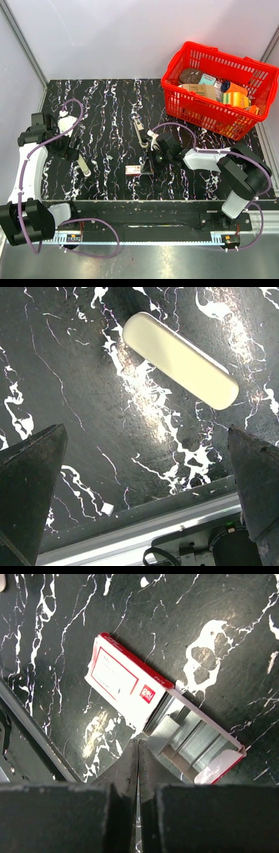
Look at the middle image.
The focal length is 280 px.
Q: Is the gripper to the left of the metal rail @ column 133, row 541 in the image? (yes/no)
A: No.
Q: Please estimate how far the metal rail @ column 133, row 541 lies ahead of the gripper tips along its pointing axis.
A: That'd be 0.005 metres.
